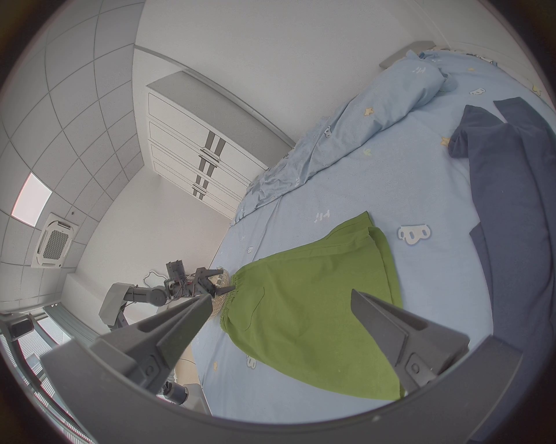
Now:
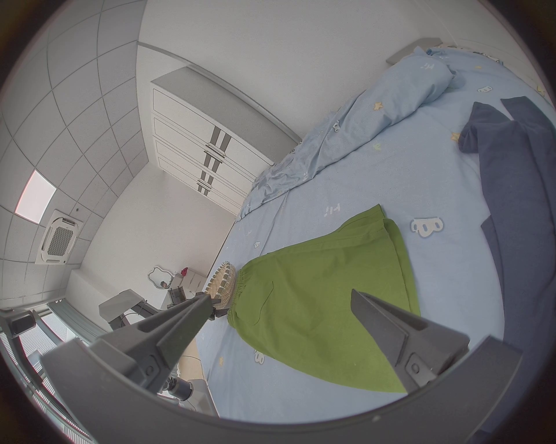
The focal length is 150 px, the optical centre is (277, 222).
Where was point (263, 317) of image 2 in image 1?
[254, 322]
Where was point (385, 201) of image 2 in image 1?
[372, 207]
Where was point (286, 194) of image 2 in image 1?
[279, 199]
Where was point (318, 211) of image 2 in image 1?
[309, 217]
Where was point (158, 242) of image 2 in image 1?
[154, 246]
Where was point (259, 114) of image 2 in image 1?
[253, 119]
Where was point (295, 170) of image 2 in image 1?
[288, 176]
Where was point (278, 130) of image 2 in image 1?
[272, 134]
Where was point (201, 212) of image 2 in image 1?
[197, 216]
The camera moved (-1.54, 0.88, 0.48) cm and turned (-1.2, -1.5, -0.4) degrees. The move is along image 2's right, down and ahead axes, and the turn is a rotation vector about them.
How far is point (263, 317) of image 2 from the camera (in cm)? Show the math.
Match in image 1: (254, 322)
Lens distortion: too large to triangulate
Depth by eye ≈ 30.1 cm
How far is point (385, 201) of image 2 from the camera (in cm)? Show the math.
Match in image 1: (372, 207)
Lens distortion: too large to triangulate
Depth by eye ≈ 25.4 cm
